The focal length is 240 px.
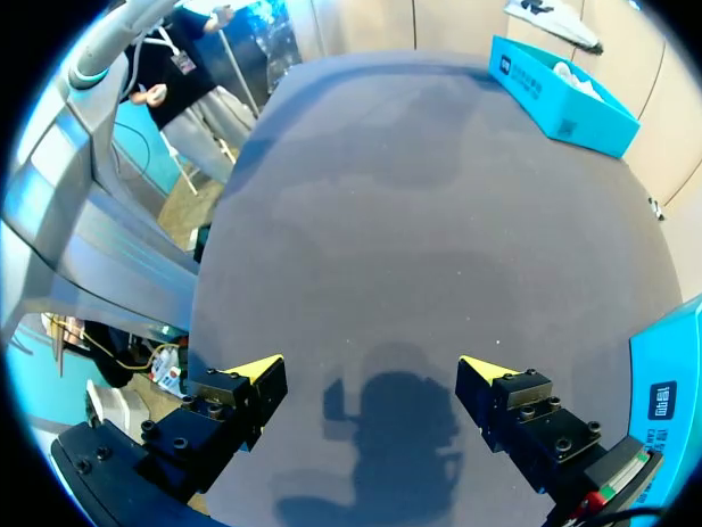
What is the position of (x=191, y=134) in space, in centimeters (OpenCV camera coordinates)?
(-75.5, -60.0, 81.5)

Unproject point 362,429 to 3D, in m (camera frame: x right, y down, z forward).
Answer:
(0.008, 0.167, 0.200)

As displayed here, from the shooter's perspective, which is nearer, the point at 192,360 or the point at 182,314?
the point at 192,360

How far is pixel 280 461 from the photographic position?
19.5cm

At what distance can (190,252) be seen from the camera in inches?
36.06

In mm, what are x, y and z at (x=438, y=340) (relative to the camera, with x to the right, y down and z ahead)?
(88, 79, 223)

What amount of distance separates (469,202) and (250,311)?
0.314m

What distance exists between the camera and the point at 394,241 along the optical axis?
0.914 feet

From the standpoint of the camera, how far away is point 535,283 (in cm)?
22.1

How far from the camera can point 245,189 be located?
37.4 centimetres

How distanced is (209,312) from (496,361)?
36.2 centimetres

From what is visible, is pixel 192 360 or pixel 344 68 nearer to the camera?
pixel 192 360

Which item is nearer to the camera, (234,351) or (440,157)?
(234,351)

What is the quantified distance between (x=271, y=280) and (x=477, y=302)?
244mm

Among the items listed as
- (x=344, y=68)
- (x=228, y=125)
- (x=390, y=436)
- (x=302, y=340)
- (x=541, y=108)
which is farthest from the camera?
(x=228, y=125)

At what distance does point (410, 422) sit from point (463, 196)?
0.927 feet

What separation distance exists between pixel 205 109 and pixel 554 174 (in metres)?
1.283

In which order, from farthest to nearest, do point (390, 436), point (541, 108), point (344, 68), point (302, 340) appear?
point (344, 68) > point (541, 108) > point (302, 340) > point (390, 436)

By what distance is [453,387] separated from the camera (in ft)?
0.656

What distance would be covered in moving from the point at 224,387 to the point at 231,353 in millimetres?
235

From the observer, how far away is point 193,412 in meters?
0.055

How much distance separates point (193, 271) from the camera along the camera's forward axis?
0.625 meters

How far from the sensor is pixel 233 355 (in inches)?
10.14
